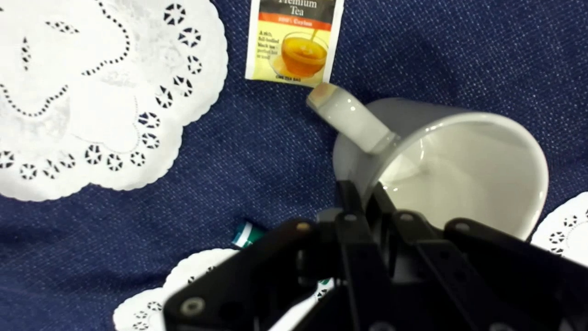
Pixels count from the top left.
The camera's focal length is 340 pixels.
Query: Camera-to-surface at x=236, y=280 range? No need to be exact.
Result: 0.09 m
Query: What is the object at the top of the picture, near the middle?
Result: It is a tea packet.
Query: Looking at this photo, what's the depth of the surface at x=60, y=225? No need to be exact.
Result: 0.27 m
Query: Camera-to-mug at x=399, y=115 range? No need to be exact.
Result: 0.17 m
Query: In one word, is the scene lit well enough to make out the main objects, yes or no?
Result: Yes
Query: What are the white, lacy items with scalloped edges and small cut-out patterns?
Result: Paper doilies
